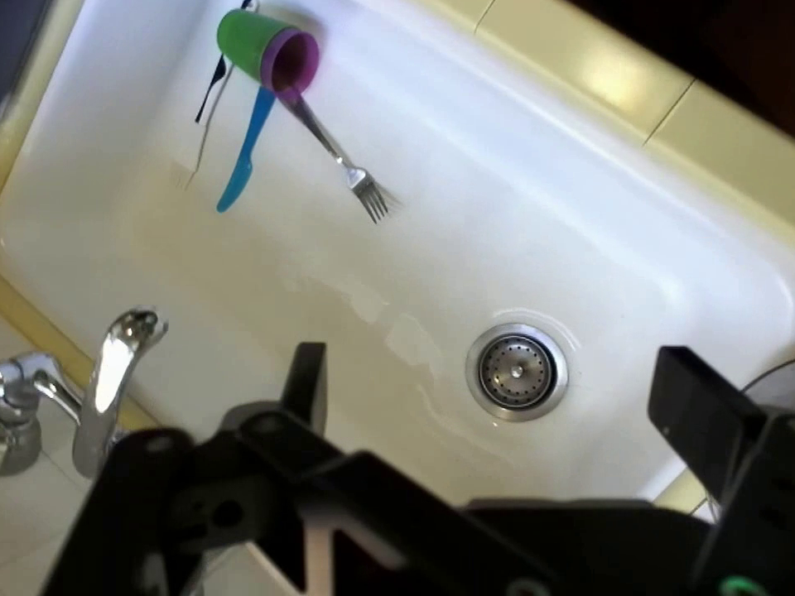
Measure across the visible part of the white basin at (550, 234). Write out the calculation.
Actual size ≈ 71.3 cm
Opposite edges: (61, 61), (680, 468)
Size in the image = √((680 − 61)² + (468 − 61)²) = 741 px
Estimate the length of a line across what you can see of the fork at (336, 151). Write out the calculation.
Actual size ≈ 18.7 cm
Opposite edges: (288, 88), (384, 215)
Size in the image = √((384 − 288)² + (215 − 88)²) = 159 px
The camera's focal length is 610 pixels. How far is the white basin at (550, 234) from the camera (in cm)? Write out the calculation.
Depth = focal length × actual size / size in the image = 610 × 71.3 / 741 = 58.7 cm
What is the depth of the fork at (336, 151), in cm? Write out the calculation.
Depth = focal length × actual size / size in the image = 610 × 18.7 / 159 = 71.7 cm
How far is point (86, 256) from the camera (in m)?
0.76
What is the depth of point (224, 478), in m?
0.11
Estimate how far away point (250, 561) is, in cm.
59.3
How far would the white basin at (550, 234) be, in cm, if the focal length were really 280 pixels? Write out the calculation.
Depth = focal length × actual size / size in the image = 280 × 71.3 / 741 = 26.9 cm
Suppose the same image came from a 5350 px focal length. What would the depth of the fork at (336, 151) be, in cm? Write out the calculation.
Depth = focal length × actual size / size in the image = 5350 × 18.7 / 159 = 629.2 cm
